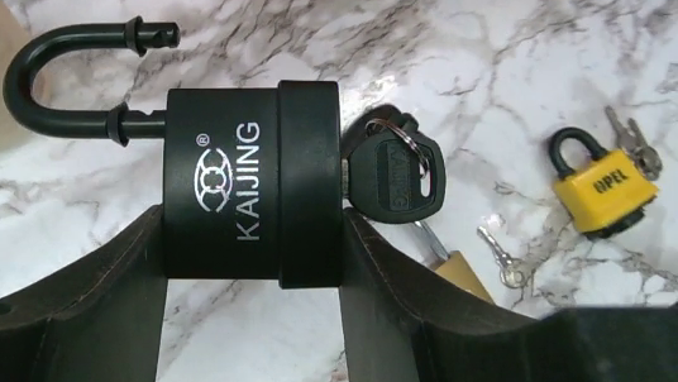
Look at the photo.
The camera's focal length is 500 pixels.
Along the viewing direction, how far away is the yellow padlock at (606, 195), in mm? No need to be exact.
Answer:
Approximately 298 mm
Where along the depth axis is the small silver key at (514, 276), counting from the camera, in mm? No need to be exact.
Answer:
Approximately 308 mm
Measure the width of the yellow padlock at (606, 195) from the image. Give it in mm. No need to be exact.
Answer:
Approximately 48 mm
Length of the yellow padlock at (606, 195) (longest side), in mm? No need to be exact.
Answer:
Approximately 69 mm
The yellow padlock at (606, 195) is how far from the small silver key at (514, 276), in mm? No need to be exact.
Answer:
Approximately 74 mm
